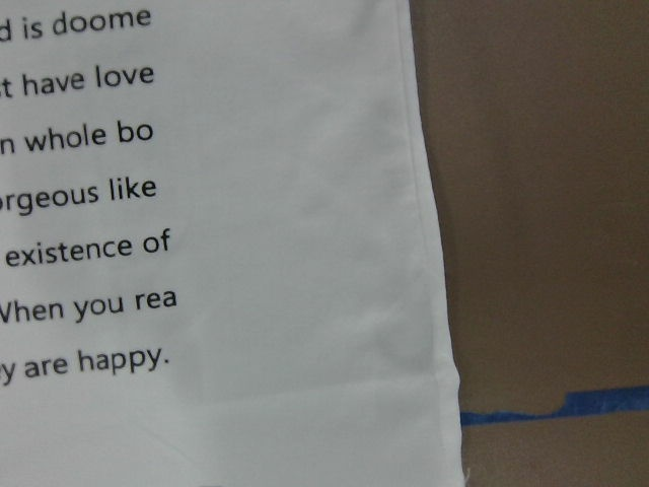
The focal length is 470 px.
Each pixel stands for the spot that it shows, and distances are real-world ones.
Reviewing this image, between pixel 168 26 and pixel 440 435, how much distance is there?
19.6 cm

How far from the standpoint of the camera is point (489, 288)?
190 millimetres

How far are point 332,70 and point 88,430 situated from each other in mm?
173

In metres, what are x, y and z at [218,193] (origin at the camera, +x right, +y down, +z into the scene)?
(-0.043, -0.019, 0.186)

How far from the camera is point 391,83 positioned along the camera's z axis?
18.6 centimetres

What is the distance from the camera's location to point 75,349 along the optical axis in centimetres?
18.7

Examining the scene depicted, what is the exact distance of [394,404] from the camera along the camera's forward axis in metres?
0.19

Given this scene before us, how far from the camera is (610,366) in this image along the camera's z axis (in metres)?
0.19

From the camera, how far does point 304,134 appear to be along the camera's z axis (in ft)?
0.61

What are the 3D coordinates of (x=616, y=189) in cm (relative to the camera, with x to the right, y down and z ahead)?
(11.7, -2.1, 18.9)

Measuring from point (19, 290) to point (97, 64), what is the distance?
9.5 cm

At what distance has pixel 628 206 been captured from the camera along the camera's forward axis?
0.622 feet

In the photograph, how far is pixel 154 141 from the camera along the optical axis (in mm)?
186

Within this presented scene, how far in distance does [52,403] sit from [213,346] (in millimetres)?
69

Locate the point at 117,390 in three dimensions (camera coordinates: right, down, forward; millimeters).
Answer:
(-83, 59, 187)

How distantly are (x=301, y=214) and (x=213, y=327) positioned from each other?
0.187ft

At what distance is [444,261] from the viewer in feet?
0.62

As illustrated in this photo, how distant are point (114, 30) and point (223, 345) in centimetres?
13.2
